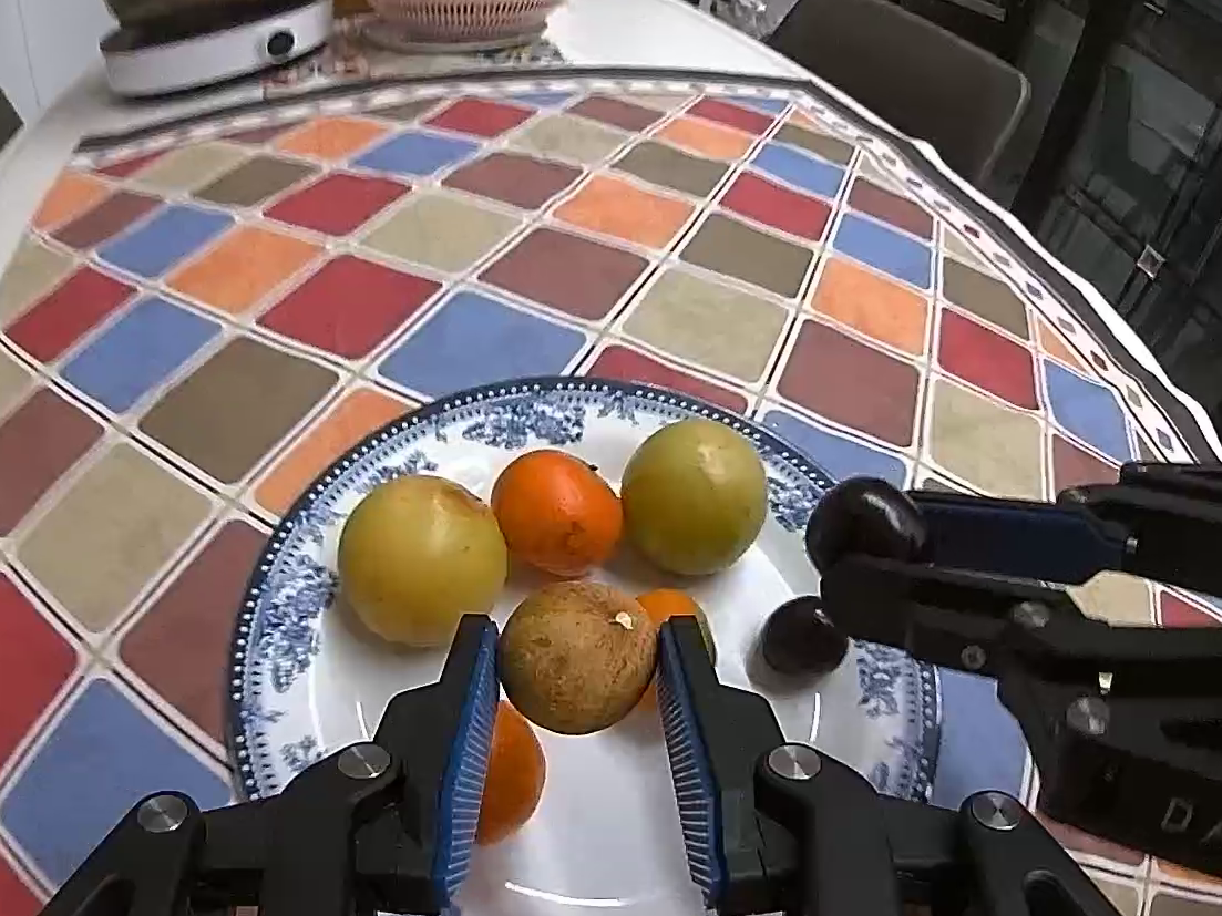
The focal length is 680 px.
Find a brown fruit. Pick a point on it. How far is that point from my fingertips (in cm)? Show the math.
Where the fingertips would meet: pixel (576, 640), depth ≈ 13.1 cm
Brown fruit: pixel (575, 651), depth ≈ 10.5 cm
Forward = object depth − fingertip depth = 10.5 − 13.1 = -2.6 cm
Right of the fingertips ≈ 0.0 cm
Down from the fingertips ≈ -0.5 cm
Total distance = √(forward² + right² + down²) = √((-2.6)² + 0.0² + (-0.5)²) = 2.6 cm
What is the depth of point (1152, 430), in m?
0.32
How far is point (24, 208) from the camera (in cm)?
35.9
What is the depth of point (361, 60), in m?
0.55
